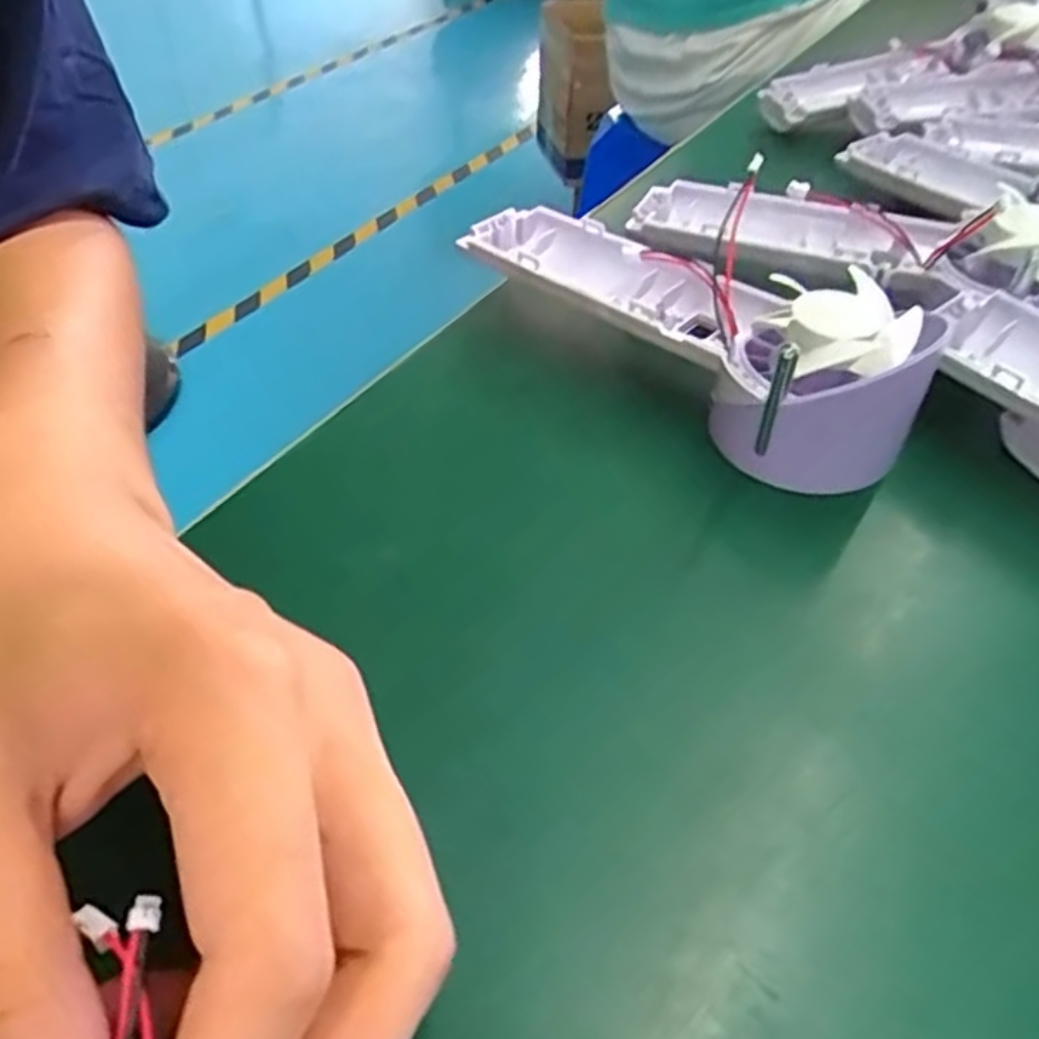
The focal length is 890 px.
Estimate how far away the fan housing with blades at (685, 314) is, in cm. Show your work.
Edges: (479, 223), (897, 459)
Physical span ≈ 16.8 cm
Span in the image = √((897 − 479)² + (459 − 223)²) = 480 px
Distance from the camera = focal length × physical span ÷ span in the image = 890 × 16.8 ÷ 480 = 31.1 cm
